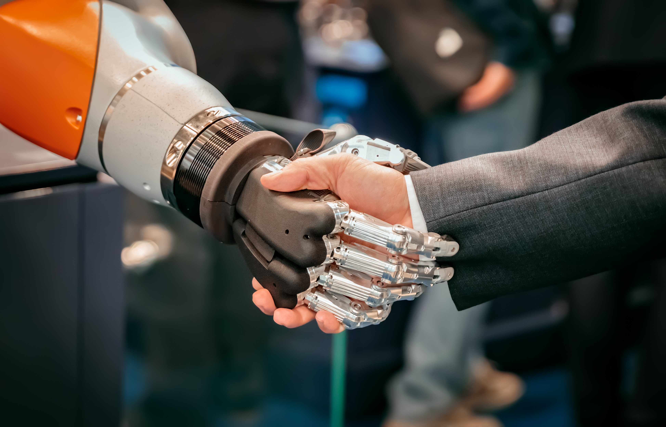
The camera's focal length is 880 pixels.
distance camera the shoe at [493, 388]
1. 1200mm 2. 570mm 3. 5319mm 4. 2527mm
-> 4
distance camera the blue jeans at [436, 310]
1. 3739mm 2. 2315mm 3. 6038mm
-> 2
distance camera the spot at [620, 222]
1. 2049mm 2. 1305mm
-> 2
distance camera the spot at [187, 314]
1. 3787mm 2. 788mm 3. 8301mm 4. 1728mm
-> 4
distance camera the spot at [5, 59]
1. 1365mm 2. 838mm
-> 1
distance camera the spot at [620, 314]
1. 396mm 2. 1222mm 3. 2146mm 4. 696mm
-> 3
